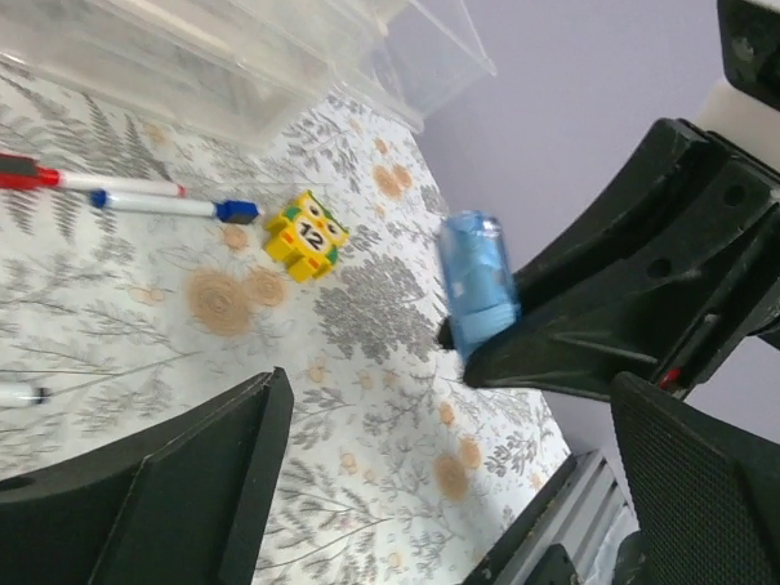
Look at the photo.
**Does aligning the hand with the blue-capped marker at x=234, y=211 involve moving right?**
nope

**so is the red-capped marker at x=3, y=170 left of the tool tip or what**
yep

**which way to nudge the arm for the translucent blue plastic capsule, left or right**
right

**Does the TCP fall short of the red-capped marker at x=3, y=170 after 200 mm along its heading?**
nope

